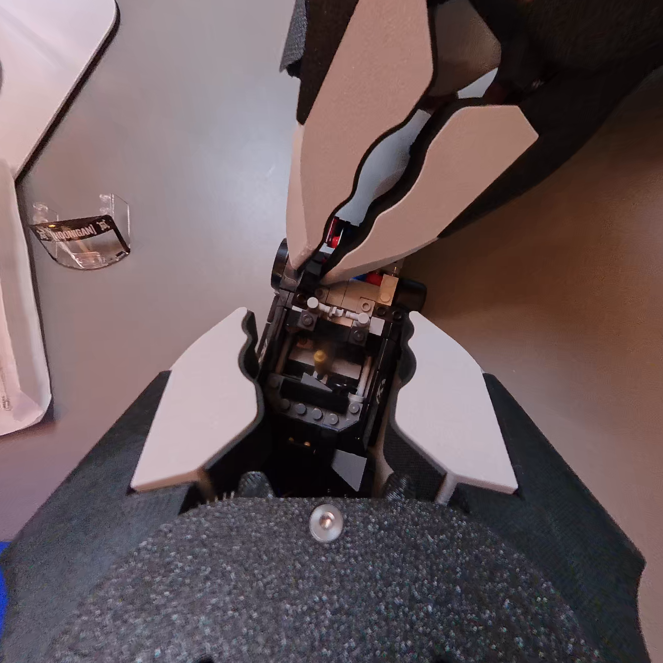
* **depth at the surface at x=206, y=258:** 173 millimeters.
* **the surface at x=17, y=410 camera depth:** 158 millimeters.
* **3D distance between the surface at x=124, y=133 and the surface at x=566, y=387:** 316 millimeters.
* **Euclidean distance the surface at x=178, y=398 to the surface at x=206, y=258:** 120 millimeters.
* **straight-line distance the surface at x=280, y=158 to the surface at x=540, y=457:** 198 millimeters.
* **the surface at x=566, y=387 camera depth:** 155 millimeters.
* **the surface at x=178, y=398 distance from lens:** 78 millimeters.
